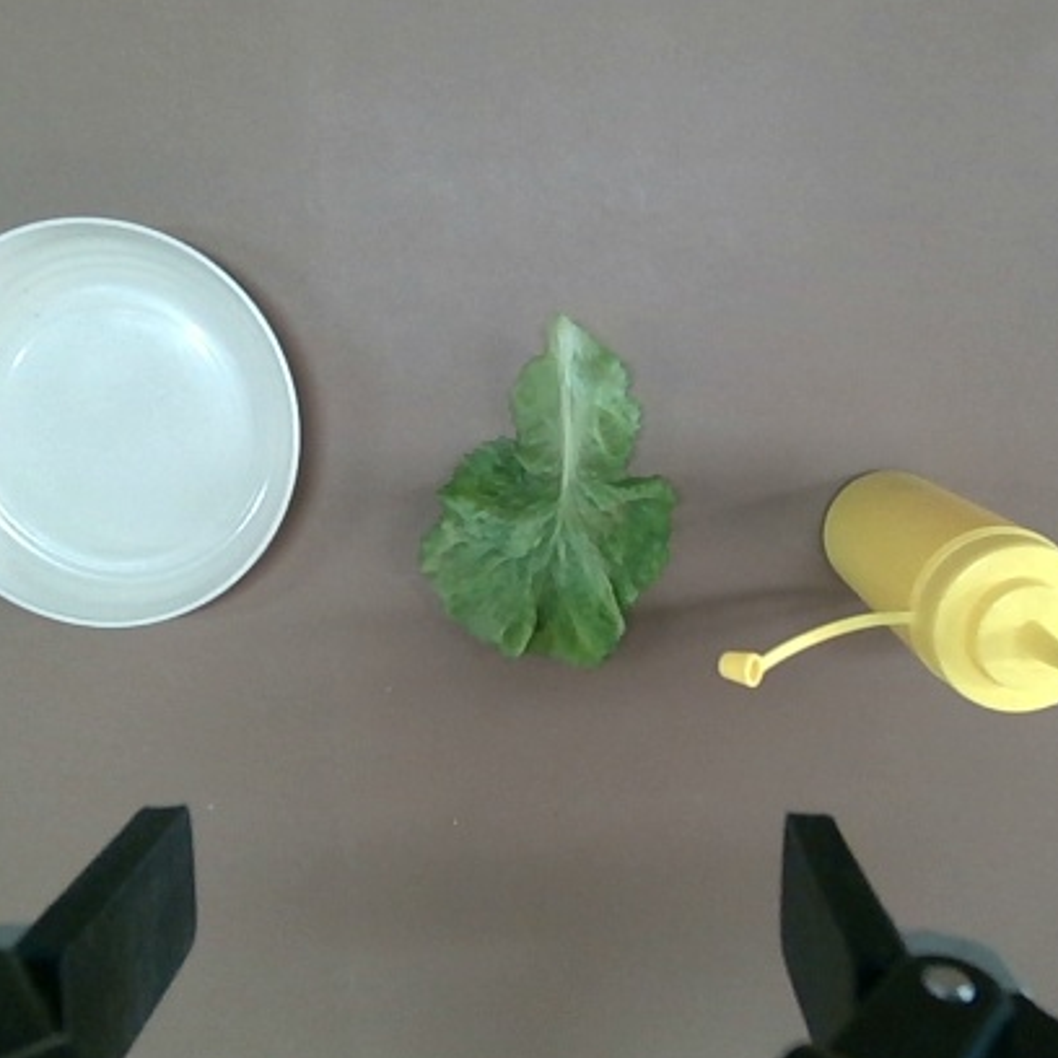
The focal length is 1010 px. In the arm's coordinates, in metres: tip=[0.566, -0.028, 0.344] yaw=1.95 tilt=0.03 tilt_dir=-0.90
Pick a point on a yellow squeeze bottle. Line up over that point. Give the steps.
Yellow squeeze bottle: pixel (968, 595)
Spot straight below the gripper: (552, 513)
Offset right in the image ~ 0.146 m
Offset up in the image ~ -0.006 m
Image right, in the arm's axes = (cos(yaw), sin(yaw)) = (cos(1.95), sin(1.95)) = (-0.370, 0.929)
Image up, in the arm's axes = (-sin(yaw), cos(yaw)) = (-0.929, -0.370)
Move = offset right * image right + offset up * image up = 0.146 * (-0.370, 0.929) + (-0.006) * (-0.929, -0.370) = (-0.048, 0.138) m
New position = tip + move = (0.566, -0.028) + (-0.048, 0.138) = (0.518, 0.110) m
Distance to move = sqrt((-0.048)**2 + 0.138**2) = 0.146 m
Lined up already (within 0.02 m)? 0.146 >= 0.02, so no
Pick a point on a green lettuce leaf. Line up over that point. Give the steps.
Green lettuce leaf: pixel (553, 504)
Spot straight below the gripper: (552, 513)
Offset right in the image ~ 0.001 m
Offset up in the image ~ 0.004 m
Image right, in the arm's axes = (cos(yaw), sin(yaw)) = (cos(1.95), sin(1.95)) = (-0.370, 0.929)
Image up, in the arm's axes = (-sin(yaw), cos(yaw)) = (-0.929, -0.370)
Move = offset right * image right + offset up * image up = 0.001 * (-0.370, 0.929) + 0.004 * (-0.929, -0.370) = (-0.004, -0.001) m
New position = tip + move = (0.566, -0.028) + (-0.004, -0.001) = (0.562, -0.029) m
Distance to move = sqrt((-0.004)**2 + (-0.001)**2) = 0.004 m
Lined up already (within 0.02 m)? 0.004 < 0.02, so yes
